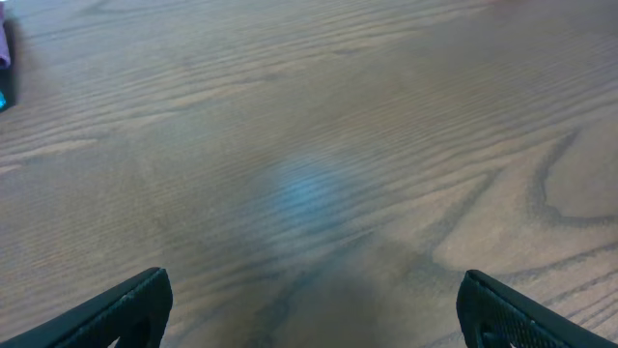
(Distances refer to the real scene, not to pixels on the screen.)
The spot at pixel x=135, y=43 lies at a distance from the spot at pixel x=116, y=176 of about nineteen centimetres.
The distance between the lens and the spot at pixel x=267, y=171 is twenty-five centimetres.
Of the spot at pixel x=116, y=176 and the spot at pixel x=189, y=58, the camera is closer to the spot at pixel x=116, y=176.
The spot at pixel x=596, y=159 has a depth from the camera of twenty-four centimetres.
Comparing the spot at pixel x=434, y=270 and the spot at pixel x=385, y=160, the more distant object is the spot at pixel x=385, y=160.
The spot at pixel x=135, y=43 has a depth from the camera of thirty-six centimetres.
